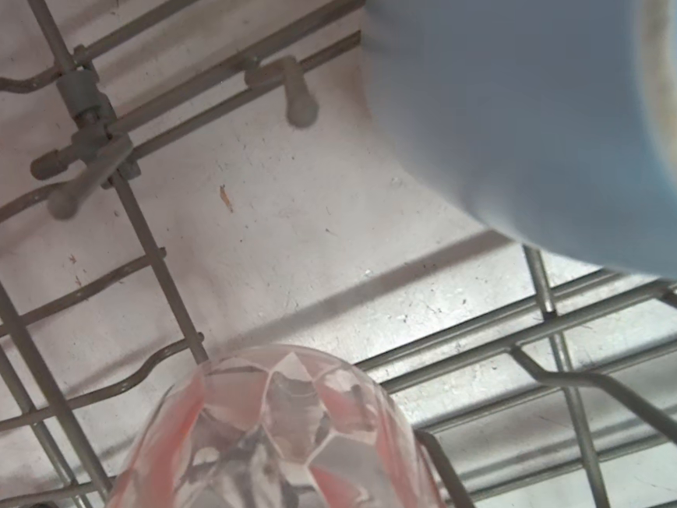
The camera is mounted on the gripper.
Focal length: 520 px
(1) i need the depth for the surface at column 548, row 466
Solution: 0.211 m.
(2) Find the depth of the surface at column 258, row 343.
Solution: 0.199 m.
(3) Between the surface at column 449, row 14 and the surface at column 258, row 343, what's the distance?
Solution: 0.138 m.
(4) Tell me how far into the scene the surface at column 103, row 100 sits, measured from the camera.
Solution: 0.149 m.
